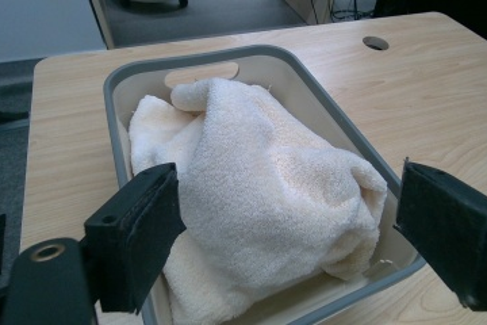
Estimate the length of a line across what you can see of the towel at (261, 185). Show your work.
Actual size ≈ 14.3 cm
Endpoints: (234, 82), (288, 284)
Apparent size = √((288 - 234)² + (284 - 82)²) = 209 px
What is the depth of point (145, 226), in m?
0.073
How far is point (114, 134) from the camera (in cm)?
22.5
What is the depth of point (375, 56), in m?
0.507
